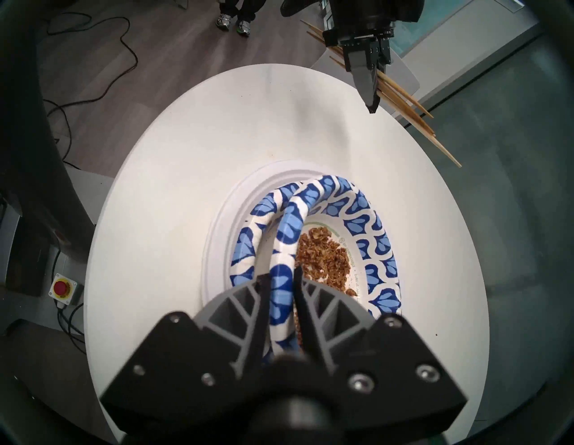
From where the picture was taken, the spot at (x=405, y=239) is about 15 in away.
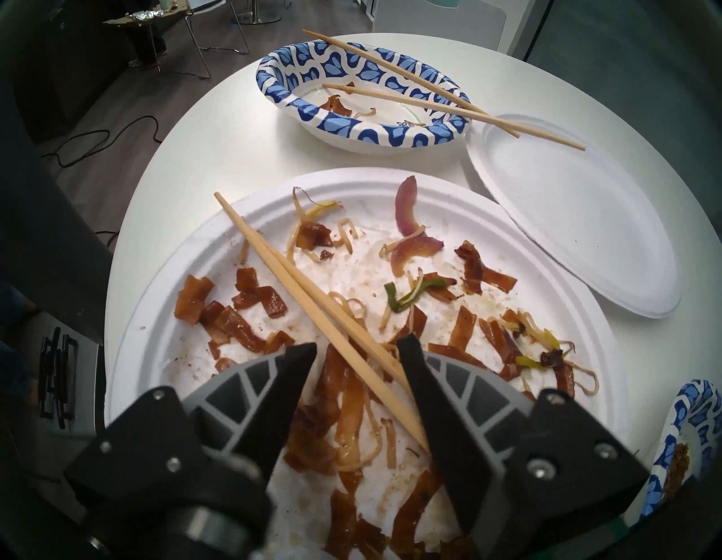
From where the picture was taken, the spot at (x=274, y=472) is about 4 in away.
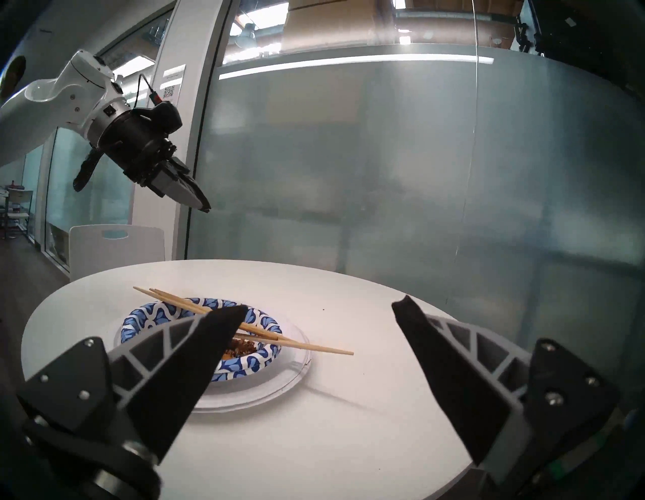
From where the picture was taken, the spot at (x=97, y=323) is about 13 in away.
